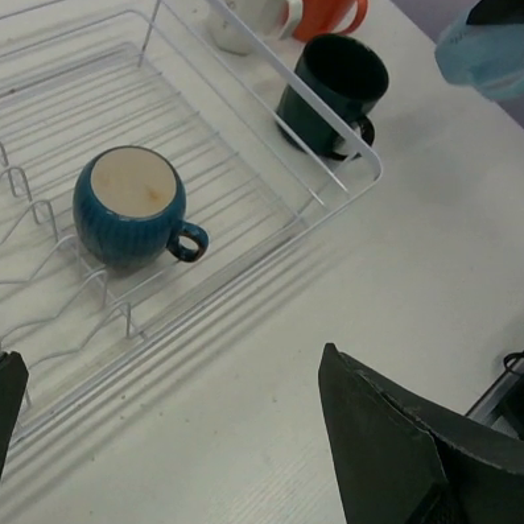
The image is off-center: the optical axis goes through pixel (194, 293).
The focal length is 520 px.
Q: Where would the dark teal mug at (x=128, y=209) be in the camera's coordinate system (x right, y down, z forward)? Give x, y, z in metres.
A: (-0.046, -0.059, 0.360)
